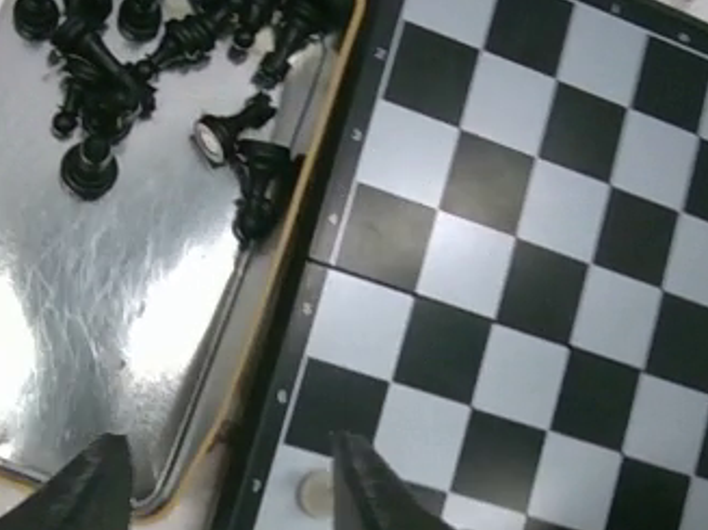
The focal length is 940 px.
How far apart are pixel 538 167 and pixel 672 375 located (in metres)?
0.094

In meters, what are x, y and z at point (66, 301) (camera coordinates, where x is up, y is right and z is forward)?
(-0.013, -0.099, 0.315)

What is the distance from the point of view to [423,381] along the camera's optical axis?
0.335 meters

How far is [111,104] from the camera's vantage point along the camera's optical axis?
0.316 m

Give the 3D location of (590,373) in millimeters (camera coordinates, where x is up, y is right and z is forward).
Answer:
(-41, 87, 355)

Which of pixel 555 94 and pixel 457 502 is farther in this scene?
pixel 555 94

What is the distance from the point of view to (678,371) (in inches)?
14.43

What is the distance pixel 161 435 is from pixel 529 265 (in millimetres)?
148

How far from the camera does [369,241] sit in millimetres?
336

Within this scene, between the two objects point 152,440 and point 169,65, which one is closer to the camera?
point 152,440

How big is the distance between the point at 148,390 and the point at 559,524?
0.515 ft

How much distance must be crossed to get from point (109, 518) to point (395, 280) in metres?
0.225

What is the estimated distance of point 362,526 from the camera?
104mm

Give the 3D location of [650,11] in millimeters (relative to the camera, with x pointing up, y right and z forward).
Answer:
(98, 114, 382)

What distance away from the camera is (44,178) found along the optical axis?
1.046ft

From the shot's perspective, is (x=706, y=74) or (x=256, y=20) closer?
(x=256, y=20)

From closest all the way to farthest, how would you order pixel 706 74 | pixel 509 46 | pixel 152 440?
pixel 152 440 → pixel 509 46 → pixel 706 74

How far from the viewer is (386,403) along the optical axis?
33.1cm

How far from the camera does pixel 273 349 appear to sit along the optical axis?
323 mm

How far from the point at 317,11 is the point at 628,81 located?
4.93 inches

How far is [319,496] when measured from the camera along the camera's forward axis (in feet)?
1.031

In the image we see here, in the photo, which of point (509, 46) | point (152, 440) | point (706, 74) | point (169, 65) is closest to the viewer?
point (152, 440)

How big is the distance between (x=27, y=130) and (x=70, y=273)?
5.2 centimetres
